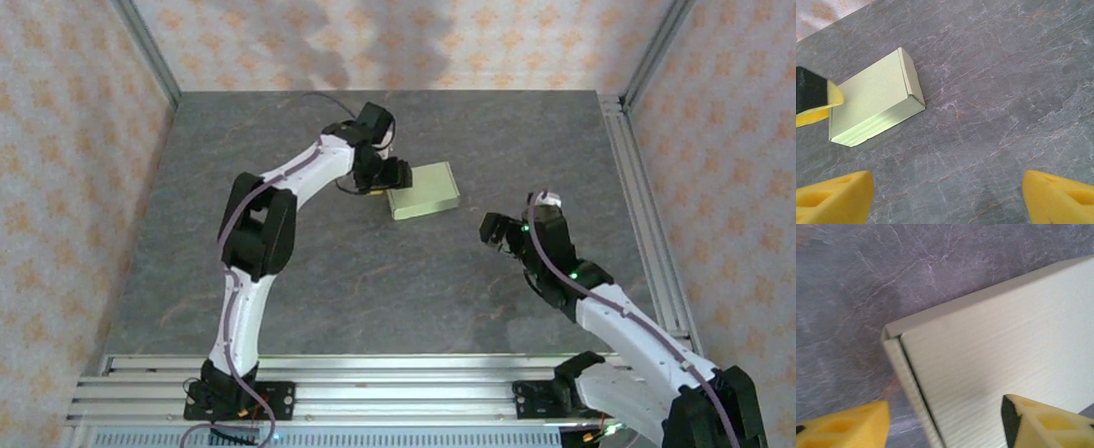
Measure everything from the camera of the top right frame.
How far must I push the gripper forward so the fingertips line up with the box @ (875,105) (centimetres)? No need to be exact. 17 cm
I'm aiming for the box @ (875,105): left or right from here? left
